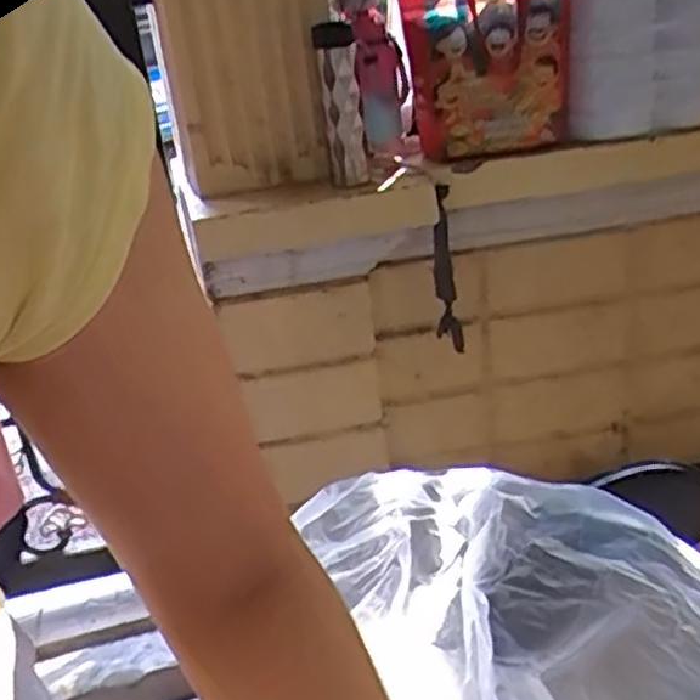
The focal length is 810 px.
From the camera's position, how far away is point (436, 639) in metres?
0.73

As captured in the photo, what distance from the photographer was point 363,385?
1512 mm

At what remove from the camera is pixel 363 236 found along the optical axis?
1274 mm

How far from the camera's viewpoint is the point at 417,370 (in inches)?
60.84

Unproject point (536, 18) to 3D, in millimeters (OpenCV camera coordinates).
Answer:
(301, -535, 1298)

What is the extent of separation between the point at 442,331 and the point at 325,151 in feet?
1.29

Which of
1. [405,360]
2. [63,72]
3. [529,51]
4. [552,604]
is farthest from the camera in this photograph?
[405,360]

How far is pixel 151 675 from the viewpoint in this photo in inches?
61.53

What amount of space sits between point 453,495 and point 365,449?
68.0cm

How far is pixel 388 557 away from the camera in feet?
2.40

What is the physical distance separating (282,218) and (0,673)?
3.048ft

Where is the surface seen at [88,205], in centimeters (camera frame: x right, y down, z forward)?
(-8.5, -4.7, 26.4)

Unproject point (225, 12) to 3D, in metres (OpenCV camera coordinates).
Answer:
(-0.196, -0.531, 1.273)

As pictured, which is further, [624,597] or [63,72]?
[624,597]

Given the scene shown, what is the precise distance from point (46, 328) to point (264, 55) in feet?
3.69

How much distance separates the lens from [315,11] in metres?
1.27

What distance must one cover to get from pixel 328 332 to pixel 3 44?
4.216ft

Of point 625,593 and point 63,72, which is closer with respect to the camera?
point 63,72

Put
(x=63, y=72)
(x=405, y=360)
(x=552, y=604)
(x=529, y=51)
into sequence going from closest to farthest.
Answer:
(x=63, y=72) < (x=552, y=604) < (x=529, y=51) < (x=405, y=360)

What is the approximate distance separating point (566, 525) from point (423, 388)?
2.514 feet

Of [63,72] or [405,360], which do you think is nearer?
[63,72]

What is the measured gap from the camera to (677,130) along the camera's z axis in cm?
130.3

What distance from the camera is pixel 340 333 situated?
4.932 feet
